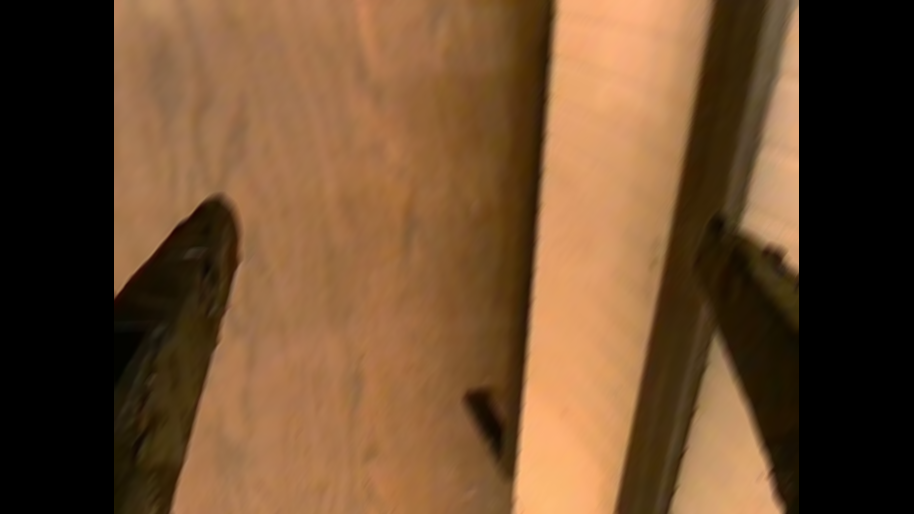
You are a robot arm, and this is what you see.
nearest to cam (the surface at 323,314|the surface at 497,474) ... the surface at 323,314
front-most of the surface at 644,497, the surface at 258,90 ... the surface at 644,497
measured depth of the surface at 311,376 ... 19.6 in
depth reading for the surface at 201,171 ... 15.7 in
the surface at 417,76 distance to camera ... 16.4 in
